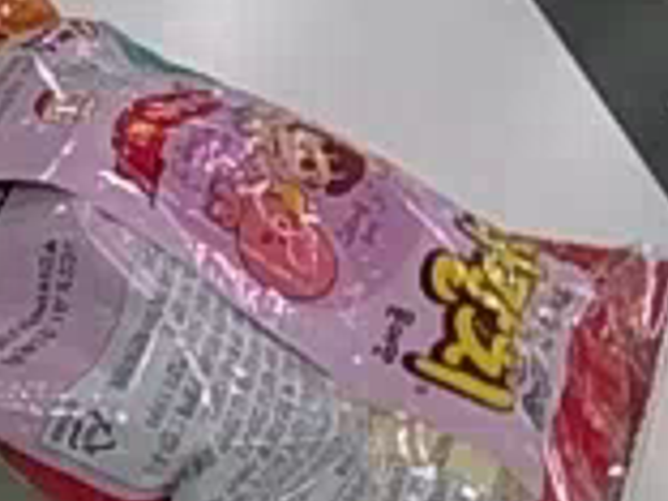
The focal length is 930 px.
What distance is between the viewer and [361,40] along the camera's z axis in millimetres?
464

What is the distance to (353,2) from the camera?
49.3 cm

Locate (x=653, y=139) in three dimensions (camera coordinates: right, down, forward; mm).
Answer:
(813, -283, 2597)

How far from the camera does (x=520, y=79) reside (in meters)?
0.510

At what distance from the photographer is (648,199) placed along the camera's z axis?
0.474 meters

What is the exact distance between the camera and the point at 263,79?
39.7 cm

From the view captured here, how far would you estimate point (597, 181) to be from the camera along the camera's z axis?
0.464 m

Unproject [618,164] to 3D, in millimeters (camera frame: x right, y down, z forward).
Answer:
(136, -41, 486)

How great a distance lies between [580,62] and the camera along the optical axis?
9.074 feet

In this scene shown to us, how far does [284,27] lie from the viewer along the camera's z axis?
440 millimetres

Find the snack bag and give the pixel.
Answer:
[280,396]
